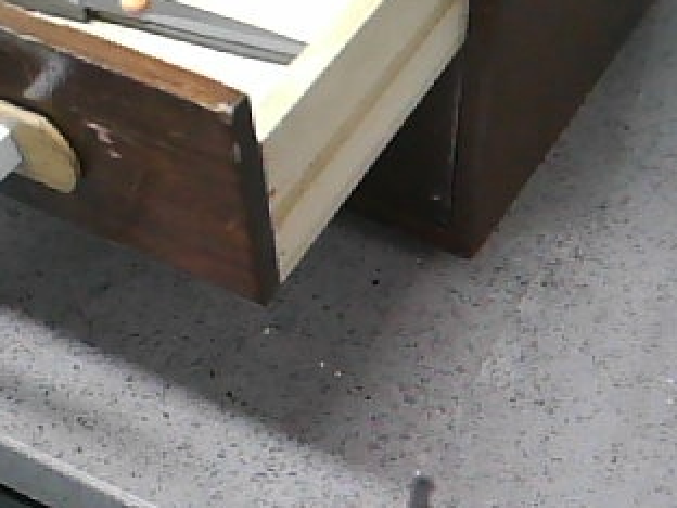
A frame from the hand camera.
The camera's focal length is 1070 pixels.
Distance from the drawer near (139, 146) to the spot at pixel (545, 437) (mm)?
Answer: 207
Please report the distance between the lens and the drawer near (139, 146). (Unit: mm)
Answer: 298
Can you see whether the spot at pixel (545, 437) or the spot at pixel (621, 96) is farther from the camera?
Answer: spot at pixel (621, 96)
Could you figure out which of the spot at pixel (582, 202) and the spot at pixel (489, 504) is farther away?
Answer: spot at pixel (582, 202)
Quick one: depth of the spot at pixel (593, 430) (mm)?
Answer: 419
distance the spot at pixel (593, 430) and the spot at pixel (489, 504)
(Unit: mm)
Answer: 55
